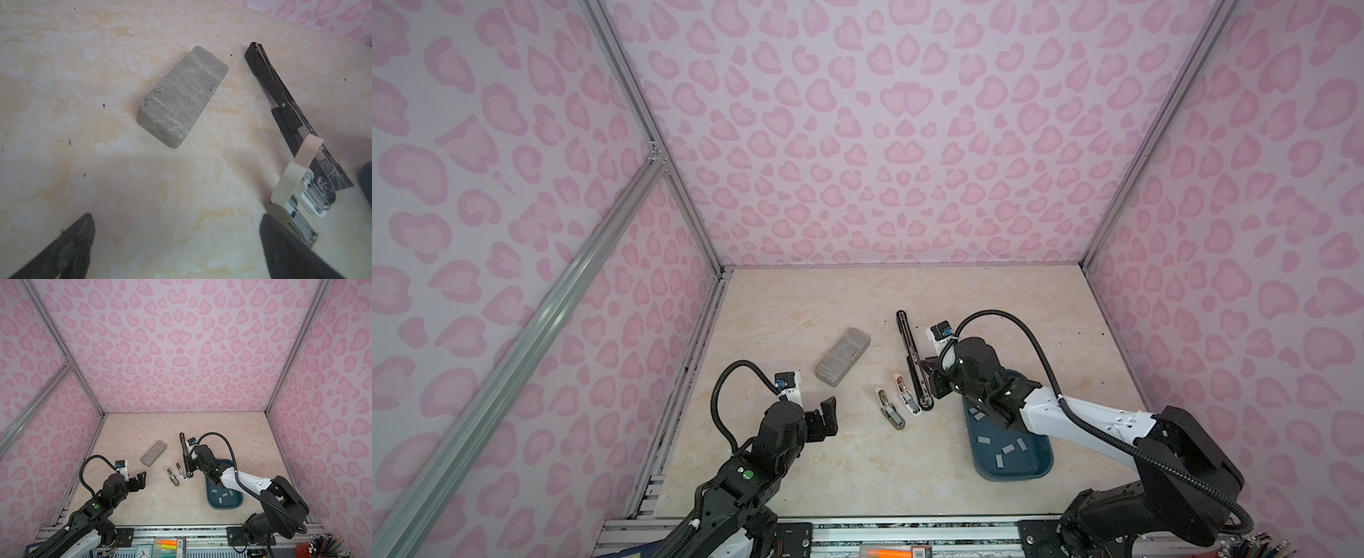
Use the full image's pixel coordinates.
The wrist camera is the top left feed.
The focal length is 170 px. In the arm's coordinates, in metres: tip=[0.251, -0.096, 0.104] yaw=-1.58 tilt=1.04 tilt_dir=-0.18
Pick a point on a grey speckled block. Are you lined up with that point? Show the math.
Grey speckled block: at (180, 97)
Where the gripper would land if it went straight down: (147, 231)
Offset right in the image ≈ 0.026 m
Offset up in the image ≈ 0.138 m
Image right, in the arm's axes = (cos(yaw), sin(yaw)) = (cos(-1.58), sin(-1.58)) = (-0.009, -1.000)
Image up, in the arm's axes = (-sin(yaw), cos(yaw)) = (1.000, -0.009)
Move = offset right × image right + offset up × image up = 0.026 × (-0.009, -1.000) + 0.138 × (1.000, -0.009) = (0.138, -0.027) m
Target = tip + move = (0.251, -0.096) + (0.138, -0.027) = (0.389, -0.123) m
Length of the move = √(0.138² + (-0.027)²) = 0.141 m
Lined up (within 0.02 m)? 0.141 ≥ 0.02, so no
